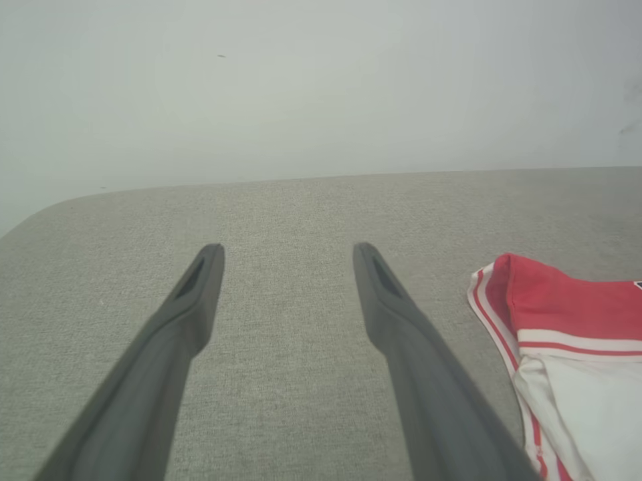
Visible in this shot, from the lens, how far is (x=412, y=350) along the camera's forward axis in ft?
0.231

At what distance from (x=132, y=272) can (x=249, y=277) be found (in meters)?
0.113

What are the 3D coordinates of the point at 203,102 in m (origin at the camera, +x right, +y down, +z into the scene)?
(-0.209, -0.248, 0.568)

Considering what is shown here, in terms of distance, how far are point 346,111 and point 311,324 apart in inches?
18.70

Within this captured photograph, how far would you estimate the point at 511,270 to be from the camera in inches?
9.25

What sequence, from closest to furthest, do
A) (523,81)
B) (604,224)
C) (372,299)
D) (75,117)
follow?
(372,299) < (604,224) < (75,117) < (523,81)

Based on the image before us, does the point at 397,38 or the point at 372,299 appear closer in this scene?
the point at 372,299

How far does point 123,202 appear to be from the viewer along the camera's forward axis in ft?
1.414

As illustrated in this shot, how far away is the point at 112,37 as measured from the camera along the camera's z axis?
49.5 centimetres

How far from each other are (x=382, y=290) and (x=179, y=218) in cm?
35.3

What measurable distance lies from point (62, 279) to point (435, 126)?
0.645 meters

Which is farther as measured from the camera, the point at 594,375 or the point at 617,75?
the point at 617,75

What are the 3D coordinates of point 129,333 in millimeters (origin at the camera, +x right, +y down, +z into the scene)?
(-144, 71, 240)

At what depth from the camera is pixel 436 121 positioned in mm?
647

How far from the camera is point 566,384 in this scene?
201 millimetres

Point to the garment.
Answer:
[609, 314]

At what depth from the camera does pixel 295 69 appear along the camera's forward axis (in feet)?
1.833

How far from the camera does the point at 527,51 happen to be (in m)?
0.596
